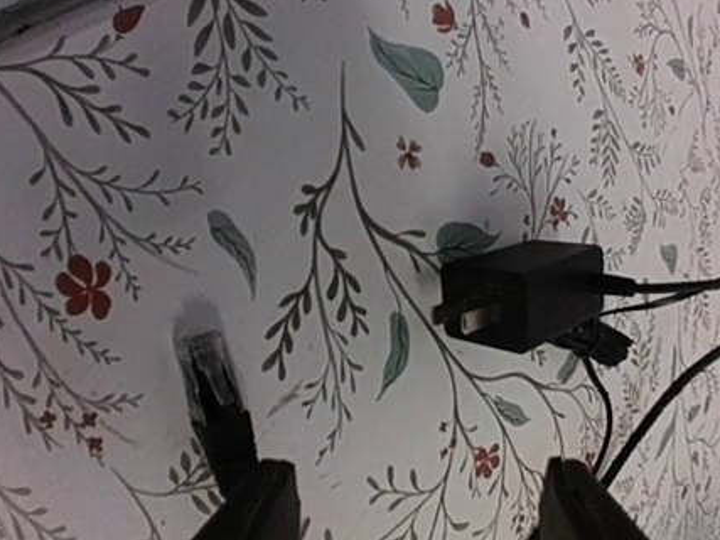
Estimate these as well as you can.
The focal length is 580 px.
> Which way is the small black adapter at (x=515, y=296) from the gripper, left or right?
right
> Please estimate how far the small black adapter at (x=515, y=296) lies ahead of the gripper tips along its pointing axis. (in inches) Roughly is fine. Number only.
3
